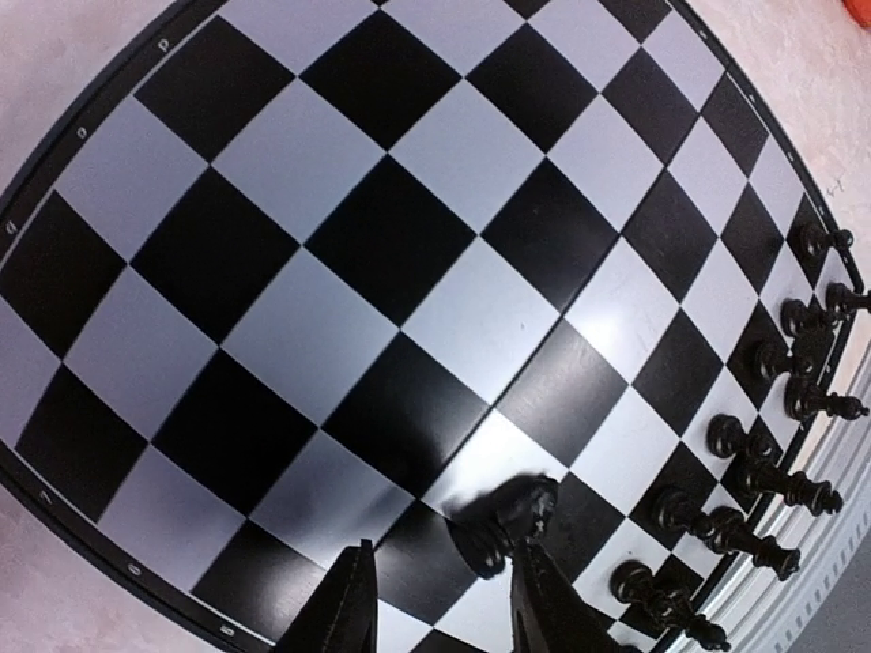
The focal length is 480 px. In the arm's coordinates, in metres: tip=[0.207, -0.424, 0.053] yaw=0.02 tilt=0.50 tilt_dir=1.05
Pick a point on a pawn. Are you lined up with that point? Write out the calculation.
Pawn: pixel (806, 397)
Spot straight below the gripper: (412, 514)
Gap right in the picture ≈ 0.159 m
Gap up in the picture ≈ 0.017 m
Picture right, in the arm's axes = (cos(yaw), sin(yaw)) = (cos(0.02), sin(0.02)) = (1.000, 0.020)
Picture up, in the arm's axes = (-sin(yaw), cos(yaw)) = (-0.020, 1.000)
Move = gap right · picture right + gap up · picture up = 0.159 · (1.000, 0.020) + 0.017 · (-0.020, 1.000) = (0.159, 0.020) m
Target = tip + move = (0.207, -0.424) + (0.159, 0.020) = (0.366, -0.404) m
Length of the move = √(0.159² + 0.020²) = 0.160 m
Lined up (within 0.02 m)? 0.160 ≥ 0.02, so no
